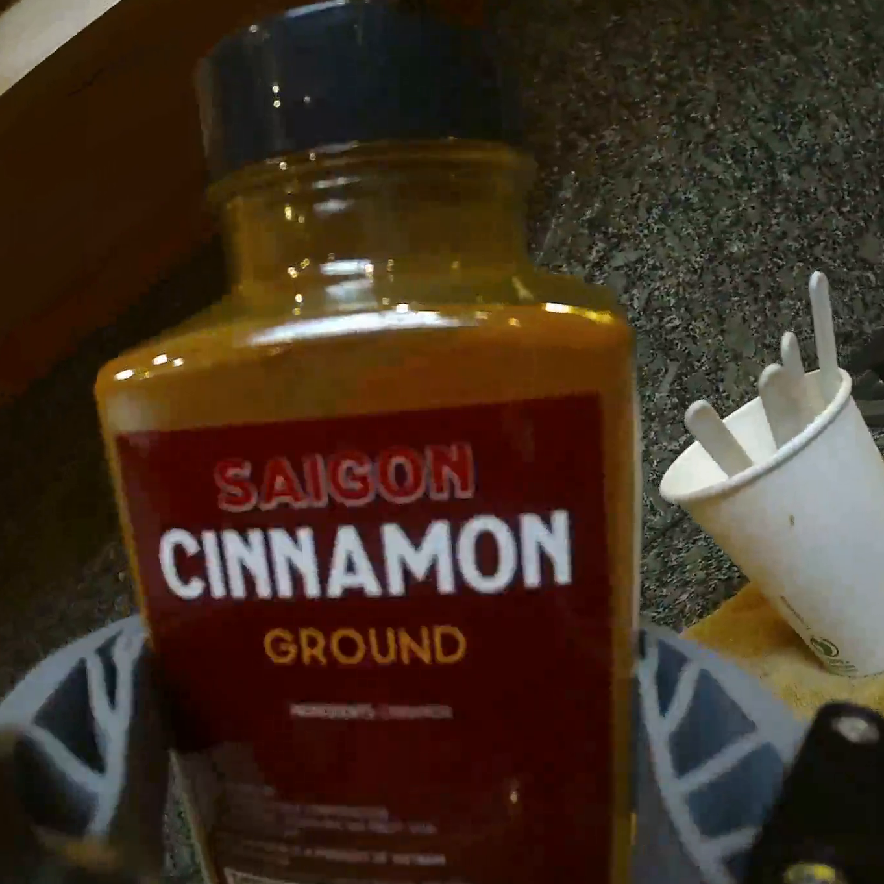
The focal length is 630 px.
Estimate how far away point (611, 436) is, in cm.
7.8
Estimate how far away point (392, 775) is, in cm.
8.7
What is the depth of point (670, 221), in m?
0.554
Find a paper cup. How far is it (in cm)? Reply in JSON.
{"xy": [816, 522], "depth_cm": 21.1}
